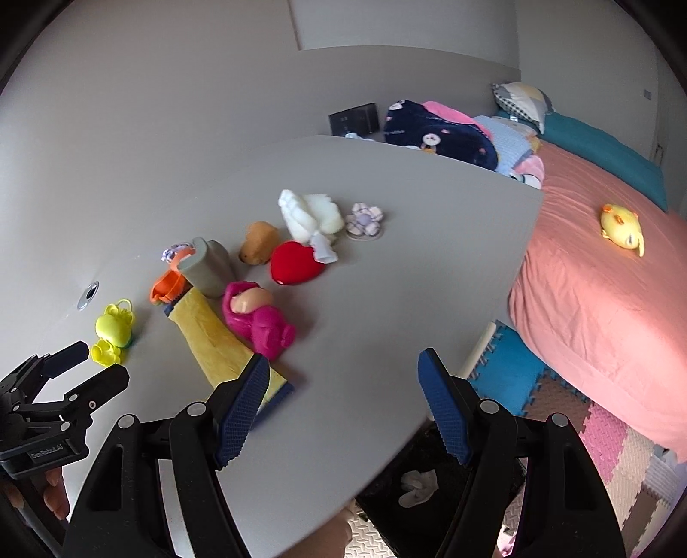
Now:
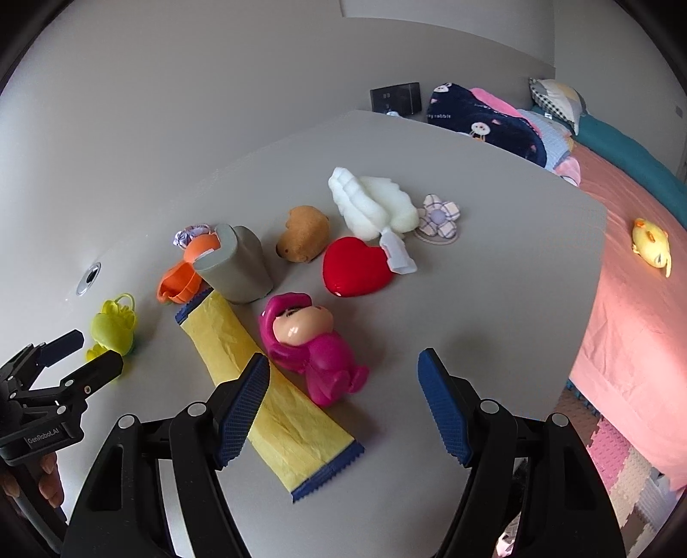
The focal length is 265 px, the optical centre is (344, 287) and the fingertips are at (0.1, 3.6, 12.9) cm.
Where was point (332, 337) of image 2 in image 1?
[271, 307]
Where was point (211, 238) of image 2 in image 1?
[189, 250]
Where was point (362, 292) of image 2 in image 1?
[298, 281]
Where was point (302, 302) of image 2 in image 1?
[251, 287]
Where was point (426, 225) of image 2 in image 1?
[353, 227]
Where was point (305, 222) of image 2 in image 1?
[258, 234]
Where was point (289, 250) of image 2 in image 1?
[247, 255]
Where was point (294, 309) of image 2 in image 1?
[245, 290]
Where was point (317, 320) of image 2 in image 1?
[261, 296]
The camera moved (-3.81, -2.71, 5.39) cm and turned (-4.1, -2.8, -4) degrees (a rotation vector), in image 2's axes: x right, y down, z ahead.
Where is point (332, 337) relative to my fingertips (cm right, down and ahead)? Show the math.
Same point in image 1: (271, 307)
Lens distortion: small
With the camera's turn undone = (271, 307) rotated by (4.1, 2.8, 4) degrees = (284, 283)
Shift in y = 283 − 337 = -54 px
Pixels from centre = 283 − 287 = -4 px
Depth = (focal length × move down − pixels from centre × move ahead) / shift = (265 × (-2.71) − (-4) × 5.39) / (-54) = (-718.15 − (-21.56)) / (-54) = -696.59 / (-54) = 12.9 cm
Right of the camera = (x − centre x) × depth / focal length = (332 − 344) × 12.9 / 265 = -0.6 cm
Down from the camera = (y − centre y) × depth / focal length = (337 − 287) × 12.9 / 265 = 2.4 cm
From the fingertips = (right, down, depth) − fingertips = (-0.6, 2.4, 12.9) − (0.1, 3.6, 12.9) = (-0.7, -1.2, 0.0) cm
Would the fingertips close on that exact spot? maybe
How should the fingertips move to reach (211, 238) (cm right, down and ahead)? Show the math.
Same point in image 1: (189, 250)
Lens distortion: too large to triangulate
Estimated depth ≈ 20.0 cm
Right of the camera ≈ -11.2 cm
Down from the camera ≈ -4.2 cm
From the fingertips = (right, down, depth) − fingertips = (-11.2, -4.2, 20.0) − (0.1, 3.6, 12.9) = (-11.3, -7.8, 7.1) cm
Would the fingertips close on that exact spot? no
